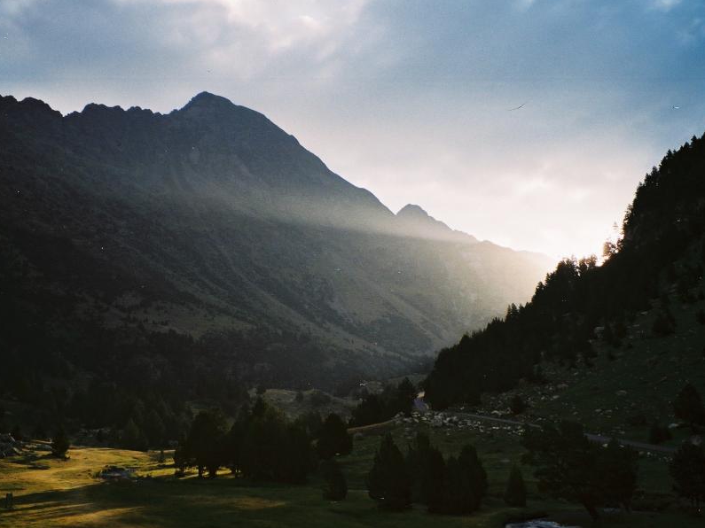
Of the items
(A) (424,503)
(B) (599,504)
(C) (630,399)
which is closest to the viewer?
(B) (599,504)

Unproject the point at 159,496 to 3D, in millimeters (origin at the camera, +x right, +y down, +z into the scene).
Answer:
(-23655, 28457, 60731)

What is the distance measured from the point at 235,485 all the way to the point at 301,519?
2863 cm

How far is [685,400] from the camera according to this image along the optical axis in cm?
6263

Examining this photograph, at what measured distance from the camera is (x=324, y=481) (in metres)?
77.6

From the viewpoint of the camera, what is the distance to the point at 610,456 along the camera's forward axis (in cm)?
4551

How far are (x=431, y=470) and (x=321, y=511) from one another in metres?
13.3

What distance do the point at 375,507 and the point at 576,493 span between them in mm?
21452

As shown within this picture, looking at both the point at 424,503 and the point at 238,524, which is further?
the point at 424,503

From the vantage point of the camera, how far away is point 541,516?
49.8 meters

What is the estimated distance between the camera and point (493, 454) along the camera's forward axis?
247 ft

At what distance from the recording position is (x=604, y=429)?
241ft

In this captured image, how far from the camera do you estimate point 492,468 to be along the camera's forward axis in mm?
69279

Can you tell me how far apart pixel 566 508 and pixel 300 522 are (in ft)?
90.0

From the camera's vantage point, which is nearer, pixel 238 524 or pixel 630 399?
pixel 238 524

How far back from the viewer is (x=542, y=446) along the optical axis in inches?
1912

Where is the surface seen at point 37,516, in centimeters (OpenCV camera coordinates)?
(-3015, 2423, 4745)

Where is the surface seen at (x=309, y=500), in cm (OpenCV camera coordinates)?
(-518, 2807, 5917)

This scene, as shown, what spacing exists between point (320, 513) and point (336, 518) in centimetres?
245

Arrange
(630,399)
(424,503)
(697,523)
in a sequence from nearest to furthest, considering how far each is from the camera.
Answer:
(697,523)
(424,503)
(630,399)

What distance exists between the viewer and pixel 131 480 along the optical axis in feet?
249

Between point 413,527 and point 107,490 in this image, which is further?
point 107,490

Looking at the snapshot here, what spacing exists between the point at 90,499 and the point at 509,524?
154 ft
